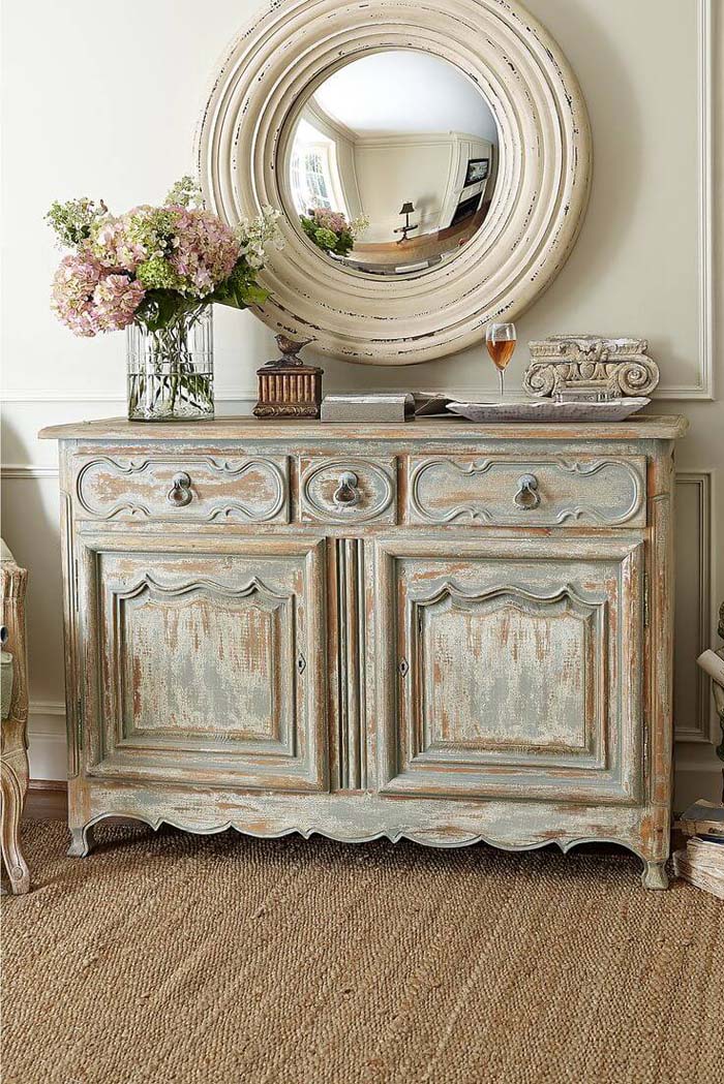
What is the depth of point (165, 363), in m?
2.727
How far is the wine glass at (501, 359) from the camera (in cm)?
256.6
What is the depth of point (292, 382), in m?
2.691
